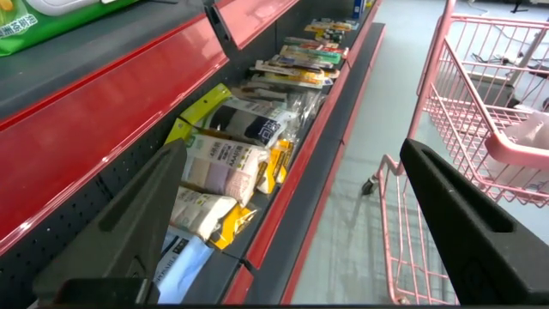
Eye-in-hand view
Taking depth into account, the point at x=298, y=142 and the point at x=33, y=190 are 622 mm apart.
The distance of the point at x=395, y=113 from the point at x=18, y=169 is about 1742 mm.
Relative to the camera, the point at x=298, y=142 sits at a depth of 723 mm.
